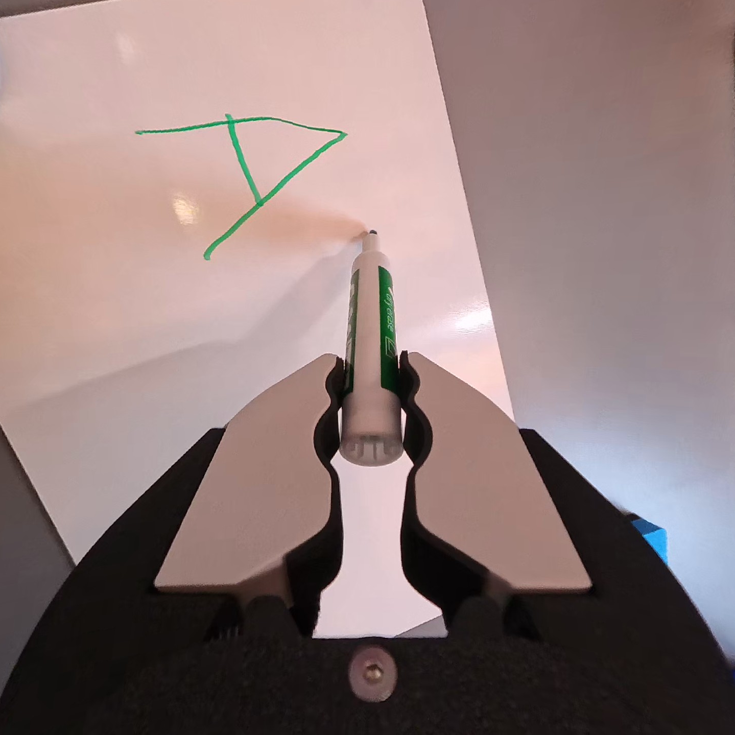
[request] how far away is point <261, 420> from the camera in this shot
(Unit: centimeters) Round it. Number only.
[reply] 10
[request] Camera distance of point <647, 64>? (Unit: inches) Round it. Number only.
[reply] 9
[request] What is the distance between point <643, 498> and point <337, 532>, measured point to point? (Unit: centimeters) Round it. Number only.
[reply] 27
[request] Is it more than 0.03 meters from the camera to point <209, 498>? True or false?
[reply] True
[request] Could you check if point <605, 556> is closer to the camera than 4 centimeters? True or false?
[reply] False
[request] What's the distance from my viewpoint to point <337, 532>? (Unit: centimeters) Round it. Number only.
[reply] 7
